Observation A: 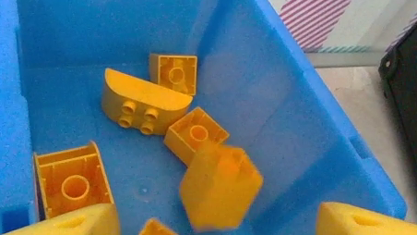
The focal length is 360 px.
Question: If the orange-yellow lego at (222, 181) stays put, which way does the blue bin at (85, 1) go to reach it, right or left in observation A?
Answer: right

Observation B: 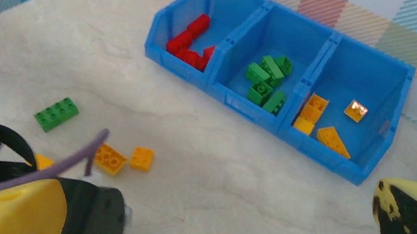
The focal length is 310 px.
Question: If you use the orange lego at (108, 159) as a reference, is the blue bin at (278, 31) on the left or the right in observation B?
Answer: right

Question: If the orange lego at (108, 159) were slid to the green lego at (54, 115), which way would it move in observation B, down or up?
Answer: up

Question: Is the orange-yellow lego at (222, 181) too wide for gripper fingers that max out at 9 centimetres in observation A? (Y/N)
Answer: N

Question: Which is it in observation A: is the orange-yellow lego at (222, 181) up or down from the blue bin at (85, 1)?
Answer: down

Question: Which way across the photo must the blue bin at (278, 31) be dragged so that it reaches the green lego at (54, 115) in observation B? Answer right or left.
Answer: left

